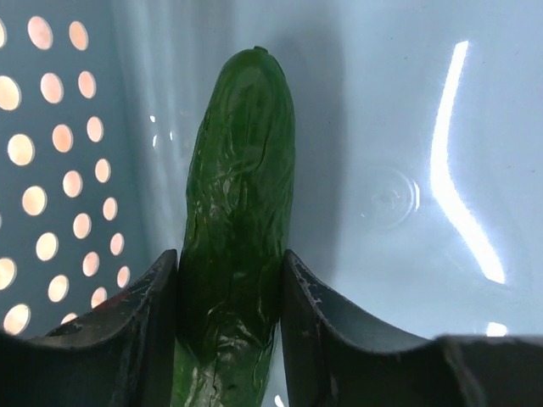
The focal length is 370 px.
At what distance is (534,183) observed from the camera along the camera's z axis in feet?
0.420

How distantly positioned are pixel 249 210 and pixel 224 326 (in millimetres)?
37

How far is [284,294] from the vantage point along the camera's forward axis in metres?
0.115

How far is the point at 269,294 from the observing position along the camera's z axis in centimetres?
11.7

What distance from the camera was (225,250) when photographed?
0.360ft

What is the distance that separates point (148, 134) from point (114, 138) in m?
0.014

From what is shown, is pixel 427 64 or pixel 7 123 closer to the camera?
pixel 7 123

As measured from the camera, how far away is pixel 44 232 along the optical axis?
4.07 inches

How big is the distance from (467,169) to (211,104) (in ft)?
0.290

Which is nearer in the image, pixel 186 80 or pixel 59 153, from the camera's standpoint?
pixel 59 153

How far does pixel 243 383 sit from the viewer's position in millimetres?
115

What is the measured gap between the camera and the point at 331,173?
137 millimetres

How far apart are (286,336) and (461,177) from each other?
8.0cm

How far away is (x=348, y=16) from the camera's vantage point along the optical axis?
0.388ft

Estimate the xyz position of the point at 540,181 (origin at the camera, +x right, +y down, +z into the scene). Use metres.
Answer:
(0.088, -0.007, 0.127)

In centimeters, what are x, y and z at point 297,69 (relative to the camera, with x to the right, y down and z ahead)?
(0.9, -4.6, 12.6)

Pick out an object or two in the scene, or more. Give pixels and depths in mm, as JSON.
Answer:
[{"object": "dark green cucumber", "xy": [238, 213], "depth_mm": 108}]

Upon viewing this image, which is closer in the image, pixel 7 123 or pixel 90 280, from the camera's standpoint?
pixel 7 123
